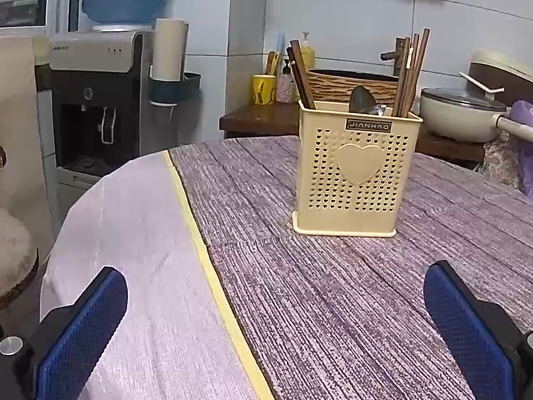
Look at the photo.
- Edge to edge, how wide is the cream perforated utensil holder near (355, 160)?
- 0.133 meters
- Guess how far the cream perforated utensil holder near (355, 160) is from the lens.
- 0.413 meters
